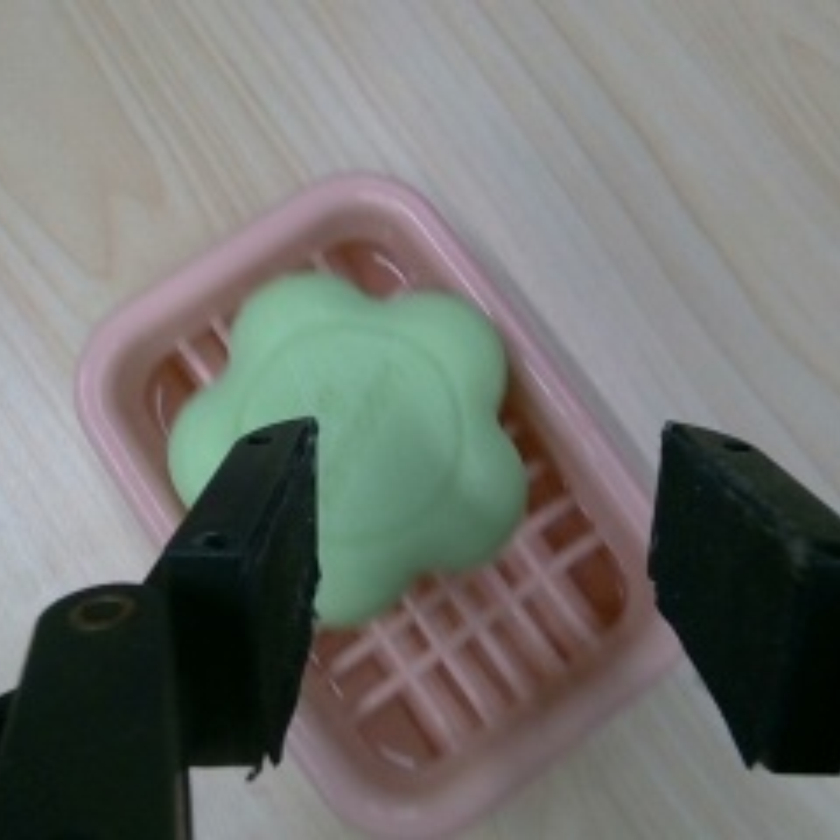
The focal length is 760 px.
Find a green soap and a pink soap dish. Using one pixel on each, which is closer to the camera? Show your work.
Green soap: pixel (379, 365), depth ≈ 13.4 cm
Pink soap dish: pixel (460, 691), depth ≈ 16.2 cm
Compare the depths: 13.4 < 16.2
Closer to the camera: green soap
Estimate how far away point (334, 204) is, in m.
0.159
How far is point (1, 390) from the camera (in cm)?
18.4
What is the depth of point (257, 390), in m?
0.134
